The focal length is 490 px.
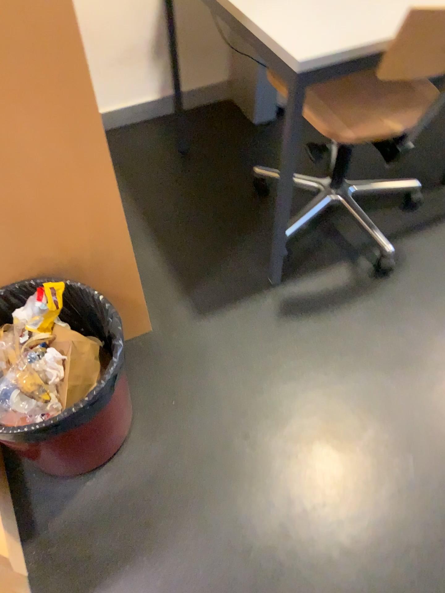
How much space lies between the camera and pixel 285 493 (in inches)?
46.3

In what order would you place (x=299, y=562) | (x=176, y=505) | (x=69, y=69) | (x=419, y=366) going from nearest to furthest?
(x=69, y=69)
(x=299, y=562)
(x=176, y=505)
(x=419, y=366)

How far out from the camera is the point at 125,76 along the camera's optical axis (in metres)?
1.93

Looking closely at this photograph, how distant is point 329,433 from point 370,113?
86 centimetres

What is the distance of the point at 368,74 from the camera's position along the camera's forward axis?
1424 mm

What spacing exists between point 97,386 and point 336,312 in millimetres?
781

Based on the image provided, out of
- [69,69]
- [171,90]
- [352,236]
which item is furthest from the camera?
[171,90]

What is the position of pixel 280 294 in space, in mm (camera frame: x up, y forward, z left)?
(-12, 1541, -185)

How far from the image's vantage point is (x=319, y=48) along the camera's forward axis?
1021 millimetres

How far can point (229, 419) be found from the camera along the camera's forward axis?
129 cm

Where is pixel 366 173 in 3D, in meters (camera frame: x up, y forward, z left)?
(0.43, 1.83, -0.54)

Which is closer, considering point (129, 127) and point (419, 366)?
point (419, 366)

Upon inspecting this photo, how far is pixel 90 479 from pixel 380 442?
73 cm

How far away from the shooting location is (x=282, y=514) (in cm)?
115

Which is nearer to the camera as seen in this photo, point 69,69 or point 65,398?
point 69,69

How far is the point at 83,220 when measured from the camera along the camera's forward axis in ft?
3.48

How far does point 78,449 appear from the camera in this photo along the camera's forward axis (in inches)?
43.2

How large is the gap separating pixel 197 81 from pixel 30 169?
1.39 m

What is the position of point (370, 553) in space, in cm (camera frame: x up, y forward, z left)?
(-59, 110, -33)

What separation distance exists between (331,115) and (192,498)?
1.04 metres

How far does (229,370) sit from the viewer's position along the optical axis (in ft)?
4.54

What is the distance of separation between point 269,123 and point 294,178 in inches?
18.8

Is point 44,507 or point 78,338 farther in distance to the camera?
point 44,507
